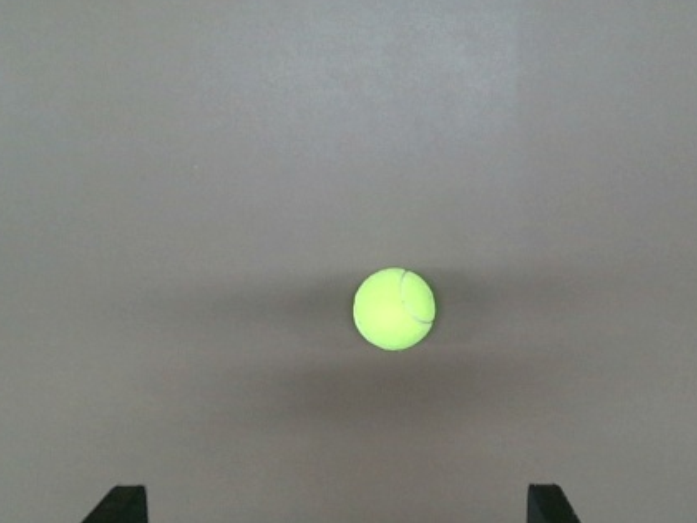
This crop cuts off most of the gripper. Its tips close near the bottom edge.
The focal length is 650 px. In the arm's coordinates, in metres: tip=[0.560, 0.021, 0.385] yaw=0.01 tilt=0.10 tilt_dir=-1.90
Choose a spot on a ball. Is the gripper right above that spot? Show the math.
Ball: pixel (392, 311)
Going straight down, the gripper lands at: (383, 245)
Offset right in the image ≈ 0.009 m
Offset up in the image ≈ -0.040 m
Image right, in the arm's axes = (cos(yaw), sin(yaw)) = (cos(0.01), sin(0.01)) = (1.000, 0.010)
Image up, in the arm's axes = (-sin(yaw), cos(yaw)) = (-0.010, 1.000)
Move = offset right × image right + offset up × image up = 0.009 × (1.000, 0.010) + (-0.040) × (-0.010, 1.000) = (0.009, -0.040) m
Target = tip + move = (0.560, 0.021) + (0.009, -0.040) = (0.569, -0.019) m
Length of the move = √(0.009² + (-0.040)²) = 0.041 m
Lined up (within 0.02 m)? 0.041 ≥ 0.02, so no
